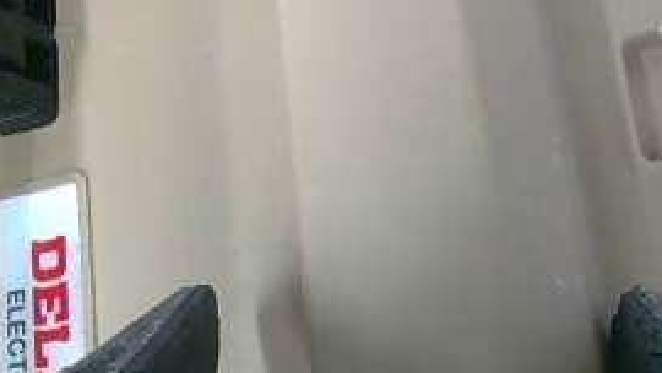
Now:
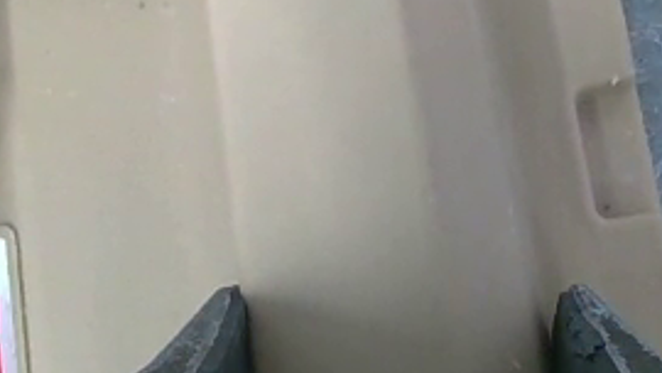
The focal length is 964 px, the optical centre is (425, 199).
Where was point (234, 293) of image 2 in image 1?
moved
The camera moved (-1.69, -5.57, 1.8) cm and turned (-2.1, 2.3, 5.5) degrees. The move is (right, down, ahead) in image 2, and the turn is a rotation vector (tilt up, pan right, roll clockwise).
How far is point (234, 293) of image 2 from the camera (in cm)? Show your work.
In image 1: it moved, so can't triangulate
Estimated depth ≈ 13.6 cm
